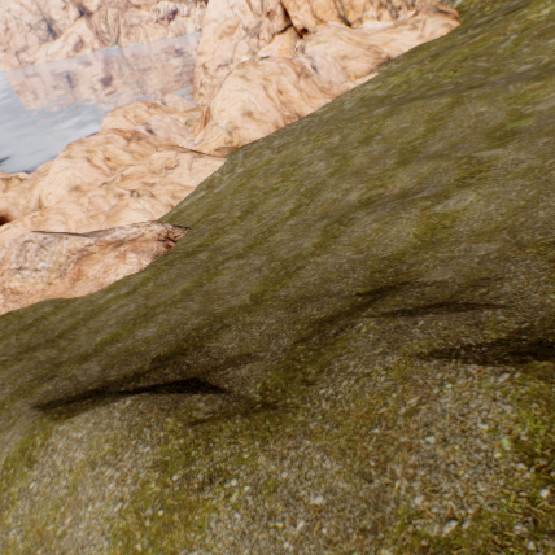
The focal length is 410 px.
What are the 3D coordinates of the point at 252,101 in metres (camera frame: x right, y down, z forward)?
(-2.13, -14.47, 32.59)

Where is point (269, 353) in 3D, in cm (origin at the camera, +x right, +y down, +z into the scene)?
(-19, 129, 748)

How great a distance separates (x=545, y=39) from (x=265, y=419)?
29.6 m

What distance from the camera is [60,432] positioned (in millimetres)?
6098

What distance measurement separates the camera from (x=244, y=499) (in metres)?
4.58

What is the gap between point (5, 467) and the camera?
648 cm

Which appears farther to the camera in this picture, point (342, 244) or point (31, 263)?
point (31, 263)

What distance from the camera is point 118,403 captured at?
240 inches

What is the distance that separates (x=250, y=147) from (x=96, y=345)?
21.8m

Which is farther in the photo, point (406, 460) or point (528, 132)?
point (528, 132)

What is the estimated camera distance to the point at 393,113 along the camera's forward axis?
68.6 feet

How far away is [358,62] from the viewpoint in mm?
43799

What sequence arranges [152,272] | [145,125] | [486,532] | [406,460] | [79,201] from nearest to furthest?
[486,532] → [406,460] → [152,272] → [79,201] → [145,125]

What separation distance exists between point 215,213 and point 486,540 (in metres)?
18.6

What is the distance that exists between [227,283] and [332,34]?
44.8 meters

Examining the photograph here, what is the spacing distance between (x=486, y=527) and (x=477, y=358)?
5.85 ft

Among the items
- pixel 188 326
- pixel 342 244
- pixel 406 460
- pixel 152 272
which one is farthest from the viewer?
pixel 152 272

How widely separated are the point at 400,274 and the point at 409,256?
0.95 metres

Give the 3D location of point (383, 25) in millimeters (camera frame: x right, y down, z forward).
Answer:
(14568, -35237, 55952)

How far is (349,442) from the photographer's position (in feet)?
15.5

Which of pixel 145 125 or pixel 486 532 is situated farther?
pixel 145 125

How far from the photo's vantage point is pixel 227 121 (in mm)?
32383

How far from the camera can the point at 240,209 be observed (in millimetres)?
19715
